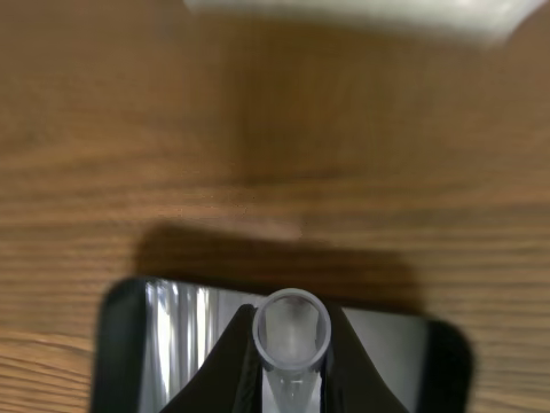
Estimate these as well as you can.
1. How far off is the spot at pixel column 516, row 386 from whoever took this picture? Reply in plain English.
The scene depth at the spot at pixel column 516, row 386 is 0.214 metres.
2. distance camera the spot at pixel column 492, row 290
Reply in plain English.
The picture puts the spot at pixel column 492, row 290 at a depth of 0.214 metres.
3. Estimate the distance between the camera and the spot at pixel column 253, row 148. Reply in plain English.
The range from the camera to the spot at pixel column 253, row 148 is 0.224 metres.
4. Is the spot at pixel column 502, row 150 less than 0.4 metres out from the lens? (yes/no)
yes
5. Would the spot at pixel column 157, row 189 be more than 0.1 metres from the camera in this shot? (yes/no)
yes
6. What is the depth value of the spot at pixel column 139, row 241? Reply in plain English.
The camera is separated from the spot at pixel column 139, row 241 by 0.231 metres.
